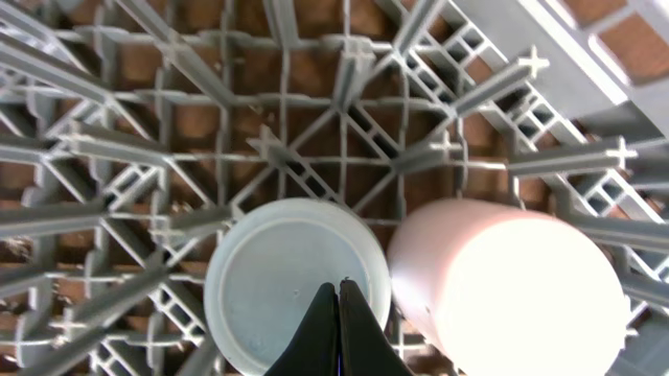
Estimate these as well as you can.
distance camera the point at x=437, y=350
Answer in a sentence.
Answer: It's roughly 22.4 centimeters from the lens.
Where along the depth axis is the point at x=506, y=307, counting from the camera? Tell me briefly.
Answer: Estimated at 10.3 centimeters.
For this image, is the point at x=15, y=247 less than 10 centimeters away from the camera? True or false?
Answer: False.
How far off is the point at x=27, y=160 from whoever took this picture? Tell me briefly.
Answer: Roughly 20.0 centimeters.
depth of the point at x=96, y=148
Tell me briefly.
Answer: Maybe 14.7 centimeters.
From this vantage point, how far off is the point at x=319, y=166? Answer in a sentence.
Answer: It's 21.9 centimeters away.
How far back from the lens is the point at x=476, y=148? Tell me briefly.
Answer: Depth: 23.3 centimeters.
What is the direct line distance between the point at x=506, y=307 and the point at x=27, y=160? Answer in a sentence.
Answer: That's roughly 25.9 centimeters.
